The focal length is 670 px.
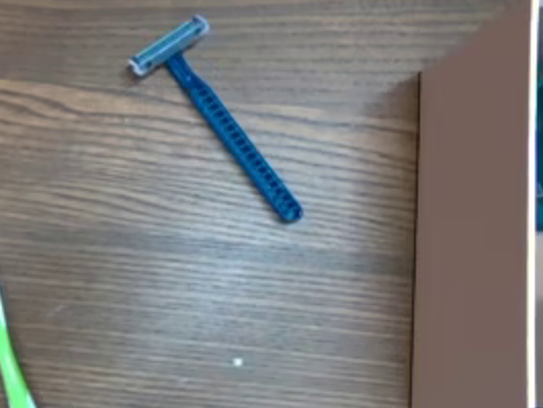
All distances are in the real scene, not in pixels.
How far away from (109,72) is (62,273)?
0.342 ft

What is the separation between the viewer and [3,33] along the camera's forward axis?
1.060 feet

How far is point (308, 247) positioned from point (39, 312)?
13.6 cm

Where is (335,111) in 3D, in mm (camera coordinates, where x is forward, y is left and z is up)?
(355, -32, 48)

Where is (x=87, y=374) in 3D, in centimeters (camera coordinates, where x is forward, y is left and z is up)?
(31.0, 8.8, -8.1)

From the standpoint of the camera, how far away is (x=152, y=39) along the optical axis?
1.113 ft

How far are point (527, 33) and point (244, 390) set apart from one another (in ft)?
0.66

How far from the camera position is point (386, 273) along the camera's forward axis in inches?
13.72

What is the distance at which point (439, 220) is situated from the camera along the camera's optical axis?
32.7 cm

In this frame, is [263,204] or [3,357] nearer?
[3,357]

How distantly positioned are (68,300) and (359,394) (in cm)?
15.0

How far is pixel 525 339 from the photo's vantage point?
0.25 m

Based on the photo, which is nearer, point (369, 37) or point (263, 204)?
point (263, 204)

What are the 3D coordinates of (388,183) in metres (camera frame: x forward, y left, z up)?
(0.356, -0.059, 0.011)

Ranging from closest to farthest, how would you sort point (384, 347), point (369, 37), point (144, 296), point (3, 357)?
point (3, 357), point (144, 296), point (384, 347), point (369, 37)

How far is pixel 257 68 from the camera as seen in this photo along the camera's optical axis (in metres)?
0.35

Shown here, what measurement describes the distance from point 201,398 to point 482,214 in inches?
6.04

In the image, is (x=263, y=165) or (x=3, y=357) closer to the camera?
(x=3, y=357)

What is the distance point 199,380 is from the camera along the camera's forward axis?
32.1 centimetres

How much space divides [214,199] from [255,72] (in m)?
0.07

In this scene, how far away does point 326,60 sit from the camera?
1.175ft

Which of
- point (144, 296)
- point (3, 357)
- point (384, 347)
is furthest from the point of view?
point (384, 347)

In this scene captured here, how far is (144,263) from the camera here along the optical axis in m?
0.32
